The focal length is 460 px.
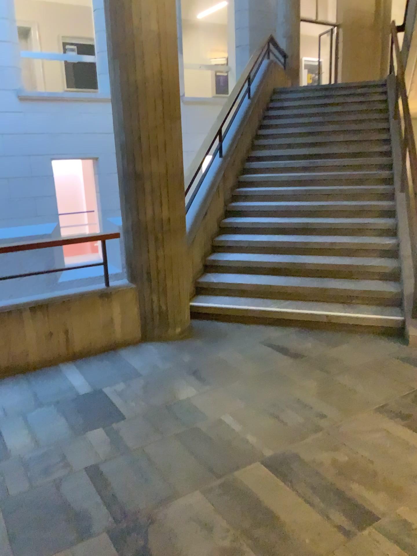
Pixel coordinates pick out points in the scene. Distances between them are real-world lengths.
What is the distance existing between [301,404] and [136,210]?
1.91 m

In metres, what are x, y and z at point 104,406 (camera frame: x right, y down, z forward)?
(-0.65, 0.85, 2.91)

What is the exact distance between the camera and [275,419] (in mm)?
2721

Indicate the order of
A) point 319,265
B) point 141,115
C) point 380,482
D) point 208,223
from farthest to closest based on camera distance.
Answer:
1. point 208,223
2. point 319,265
3. point 141,115
4. point 380,482

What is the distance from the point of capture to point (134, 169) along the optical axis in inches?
142

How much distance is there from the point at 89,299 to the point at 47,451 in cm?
141

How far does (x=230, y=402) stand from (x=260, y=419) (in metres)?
0.27

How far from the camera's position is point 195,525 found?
77.2 inches

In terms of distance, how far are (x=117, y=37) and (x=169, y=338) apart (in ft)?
7.82

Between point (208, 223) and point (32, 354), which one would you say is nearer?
point (32, 354)

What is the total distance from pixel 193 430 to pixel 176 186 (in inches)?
76.7

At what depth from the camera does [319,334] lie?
3975 mm

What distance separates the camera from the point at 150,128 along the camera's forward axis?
348 cm

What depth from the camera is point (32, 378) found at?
10.9 feet

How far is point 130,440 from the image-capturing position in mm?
2543

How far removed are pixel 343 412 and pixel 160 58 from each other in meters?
2.74

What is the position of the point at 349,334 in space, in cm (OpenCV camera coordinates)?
(121, 53, 394)

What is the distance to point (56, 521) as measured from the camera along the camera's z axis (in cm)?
200

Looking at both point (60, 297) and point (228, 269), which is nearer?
point (60, 297)

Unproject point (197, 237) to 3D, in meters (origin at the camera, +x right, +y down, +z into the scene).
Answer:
(-0.10, -0.36, 4.77)

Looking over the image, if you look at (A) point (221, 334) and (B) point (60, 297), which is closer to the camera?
(B) point (60, 297)

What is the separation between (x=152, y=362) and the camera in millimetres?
3549

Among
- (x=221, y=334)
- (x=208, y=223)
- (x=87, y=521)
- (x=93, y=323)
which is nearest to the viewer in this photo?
(x=87, y=521)
